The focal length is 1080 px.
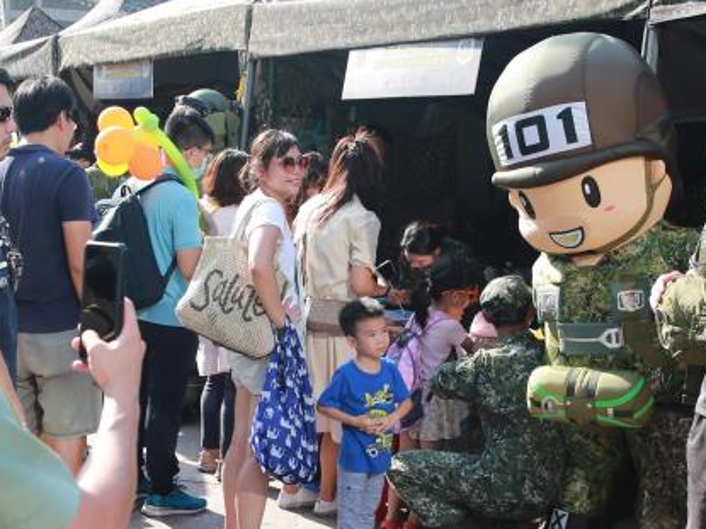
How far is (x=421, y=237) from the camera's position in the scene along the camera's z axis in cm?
545

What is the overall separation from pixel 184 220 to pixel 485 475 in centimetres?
171

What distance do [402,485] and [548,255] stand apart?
1.18 metres

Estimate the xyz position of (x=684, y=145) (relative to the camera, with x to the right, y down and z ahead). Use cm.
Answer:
(217, -77, 724)

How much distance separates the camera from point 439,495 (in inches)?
180

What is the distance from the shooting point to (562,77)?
4.00 meters

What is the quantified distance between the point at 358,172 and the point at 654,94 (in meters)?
1.63

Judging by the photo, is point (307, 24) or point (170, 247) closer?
point (170, 247)

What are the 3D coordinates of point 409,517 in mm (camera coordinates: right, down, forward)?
(274, 1242, 5198)

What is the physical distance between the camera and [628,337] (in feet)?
12.7

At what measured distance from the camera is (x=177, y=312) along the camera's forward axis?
182 inches

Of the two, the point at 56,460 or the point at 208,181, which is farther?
the point at 208,181

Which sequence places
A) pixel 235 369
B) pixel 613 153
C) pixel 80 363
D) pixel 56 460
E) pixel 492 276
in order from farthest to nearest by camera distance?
pixel 492 276, pixel 235 369, pixel 613 153, pixel 80 363, pixel 56 460

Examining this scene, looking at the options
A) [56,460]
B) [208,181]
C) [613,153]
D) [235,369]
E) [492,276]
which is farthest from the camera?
[492,276]

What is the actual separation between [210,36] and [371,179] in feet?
8.29

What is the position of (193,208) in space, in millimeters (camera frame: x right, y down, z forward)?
(-714, -246, 4806)

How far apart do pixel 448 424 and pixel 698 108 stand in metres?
2.93

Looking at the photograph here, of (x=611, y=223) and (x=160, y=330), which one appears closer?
(x=611, y=223)

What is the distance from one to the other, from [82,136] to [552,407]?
7.09 metres

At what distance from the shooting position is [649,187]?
4085mm

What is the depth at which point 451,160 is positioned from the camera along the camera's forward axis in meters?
8.19

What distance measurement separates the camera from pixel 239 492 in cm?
447

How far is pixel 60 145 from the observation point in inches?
167
